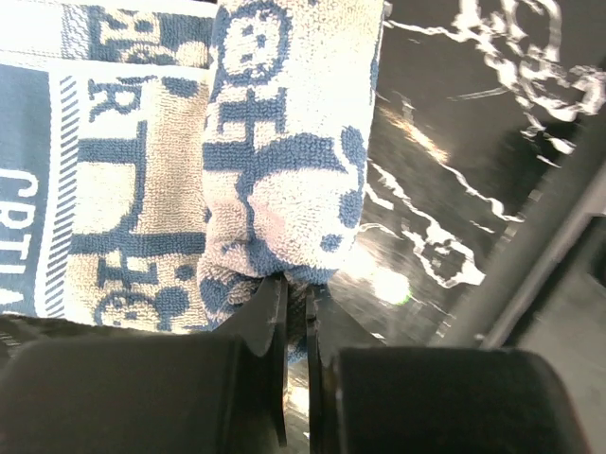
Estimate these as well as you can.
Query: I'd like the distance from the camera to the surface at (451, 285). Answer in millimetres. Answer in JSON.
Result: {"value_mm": 191}
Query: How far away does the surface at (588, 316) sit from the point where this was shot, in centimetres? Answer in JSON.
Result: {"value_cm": 20.5}
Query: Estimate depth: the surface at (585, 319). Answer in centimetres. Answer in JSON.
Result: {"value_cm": 20.5}
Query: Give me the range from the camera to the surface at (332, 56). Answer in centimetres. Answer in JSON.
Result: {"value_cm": 11.7}
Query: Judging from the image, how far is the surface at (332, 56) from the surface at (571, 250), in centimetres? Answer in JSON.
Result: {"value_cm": 17.7}
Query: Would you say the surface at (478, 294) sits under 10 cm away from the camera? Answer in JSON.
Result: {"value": false}
